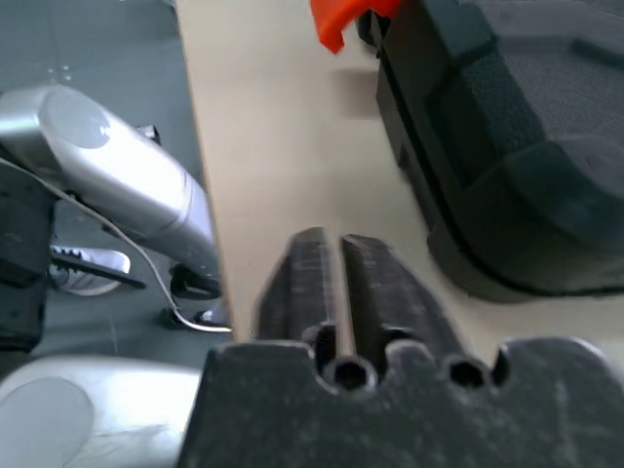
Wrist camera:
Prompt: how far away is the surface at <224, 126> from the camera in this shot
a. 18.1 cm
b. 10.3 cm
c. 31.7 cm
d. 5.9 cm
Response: a

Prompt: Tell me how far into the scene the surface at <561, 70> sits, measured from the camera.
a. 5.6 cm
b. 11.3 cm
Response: b

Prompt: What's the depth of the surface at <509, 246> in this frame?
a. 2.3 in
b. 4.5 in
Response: b

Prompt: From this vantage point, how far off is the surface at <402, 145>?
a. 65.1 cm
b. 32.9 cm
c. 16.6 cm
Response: c

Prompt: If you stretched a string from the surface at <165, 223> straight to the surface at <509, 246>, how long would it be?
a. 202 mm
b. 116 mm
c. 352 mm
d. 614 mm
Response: c

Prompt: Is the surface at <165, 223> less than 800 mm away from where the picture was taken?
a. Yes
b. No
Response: a

